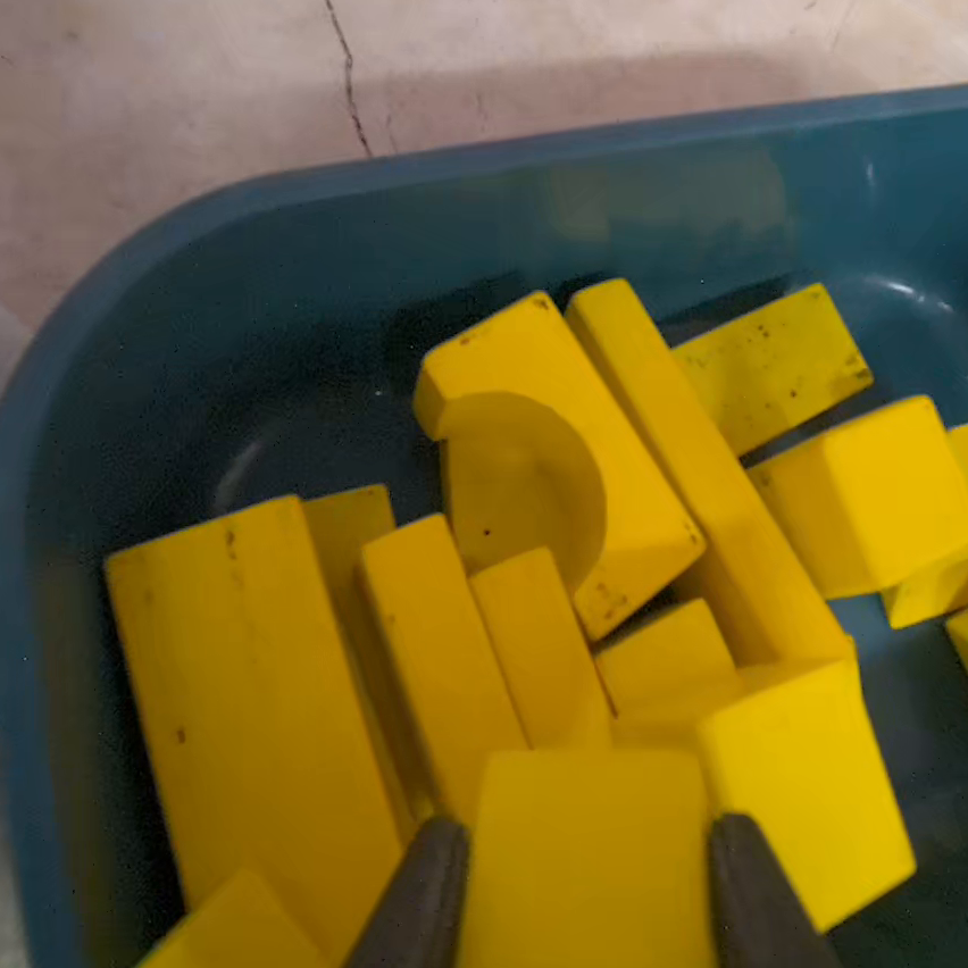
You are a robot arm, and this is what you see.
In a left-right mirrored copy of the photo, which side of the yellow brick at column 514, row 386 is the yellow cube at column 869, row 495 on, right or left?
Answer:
left
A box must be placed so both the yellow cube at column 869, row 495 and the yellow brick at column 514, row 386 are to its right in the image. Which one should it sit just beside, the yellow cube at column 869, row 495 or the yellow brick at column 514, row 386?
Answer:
the yellow brick
